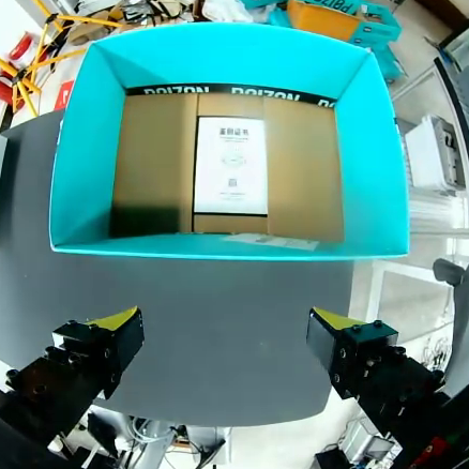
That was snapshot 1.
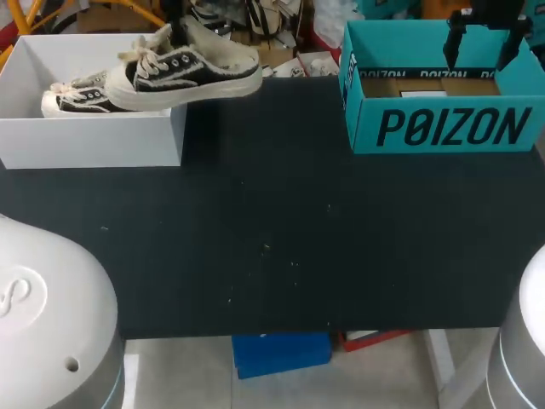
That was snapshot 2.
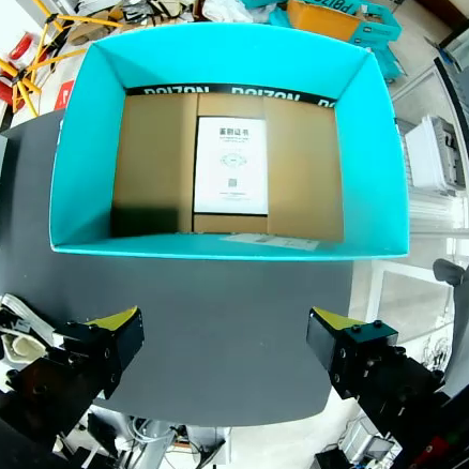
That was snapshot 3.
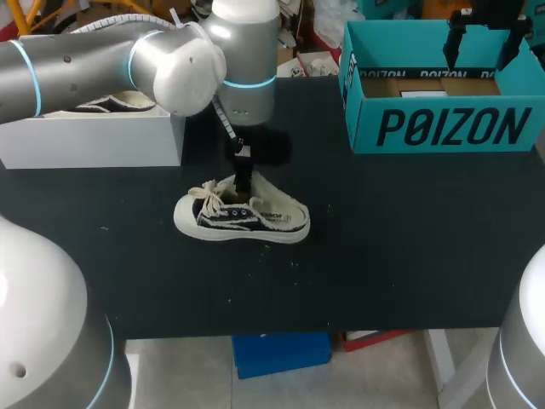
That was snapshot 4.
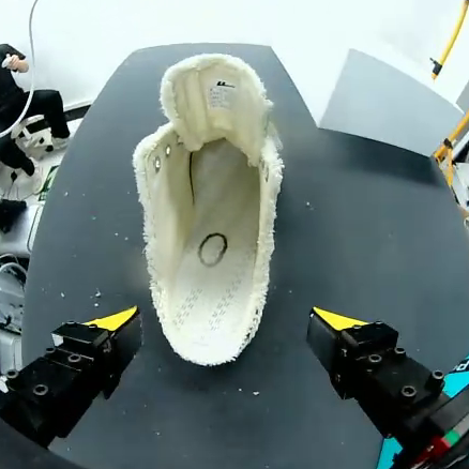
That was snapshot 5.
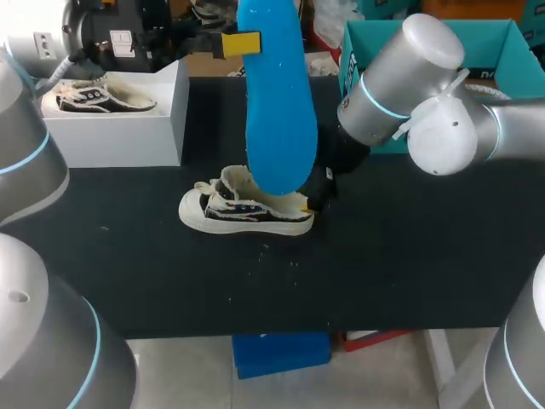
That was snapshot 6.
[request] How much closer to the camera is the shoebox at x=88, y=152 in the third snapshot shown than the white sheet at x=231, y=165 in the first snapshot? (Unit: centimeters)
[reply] 10 cm.
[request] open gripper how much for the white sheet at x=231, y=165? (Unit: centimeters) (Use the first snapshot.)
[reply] Roughly 11 cm.
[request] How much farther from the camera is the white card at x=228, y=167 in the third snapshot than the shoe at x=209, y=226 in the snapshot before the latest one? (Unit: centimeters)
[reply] 15 cm.
